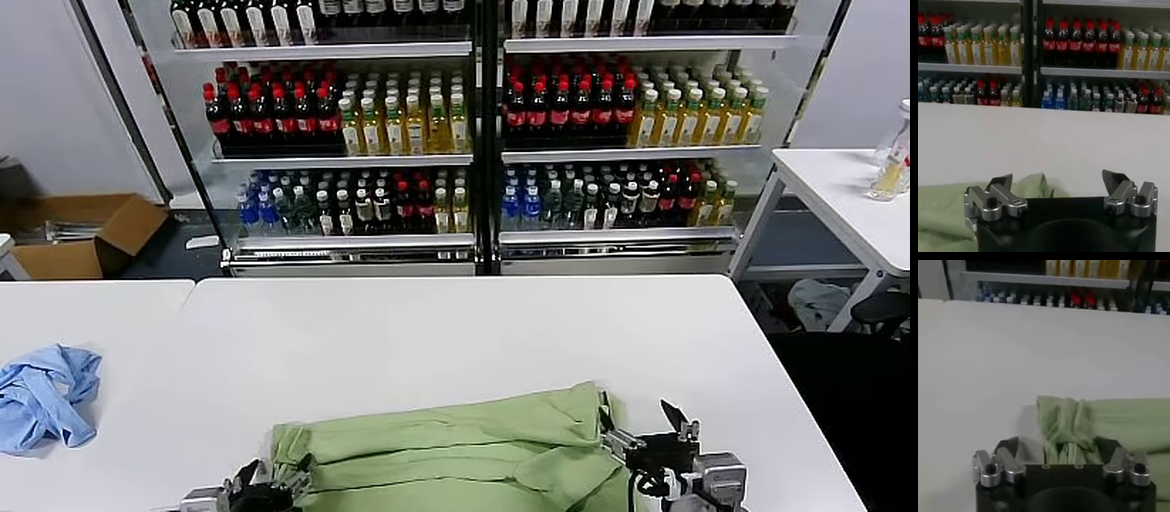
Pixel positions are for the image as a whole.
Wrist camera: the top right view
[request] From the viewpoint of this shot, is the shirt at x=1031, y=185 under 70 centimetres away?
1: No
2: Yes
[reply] 2
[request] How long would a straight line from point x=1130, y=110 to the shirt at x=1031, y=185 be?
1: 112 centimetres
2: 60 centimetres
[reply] 1
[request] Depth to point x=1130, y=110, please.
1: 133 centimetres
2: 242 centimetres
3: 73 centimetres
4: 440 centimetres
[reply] 1
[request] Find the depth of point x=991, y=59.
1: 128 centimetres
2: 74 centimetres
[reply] 1
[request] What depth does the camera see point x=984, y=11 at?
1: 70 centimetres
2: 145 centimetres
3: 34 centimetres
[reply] 2
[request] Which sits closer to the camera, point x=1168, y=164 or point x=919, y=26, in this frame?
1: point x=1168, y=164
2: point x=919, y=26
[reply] 1
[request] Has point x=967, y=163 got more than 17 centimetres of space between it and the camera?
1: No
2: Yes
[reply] 2
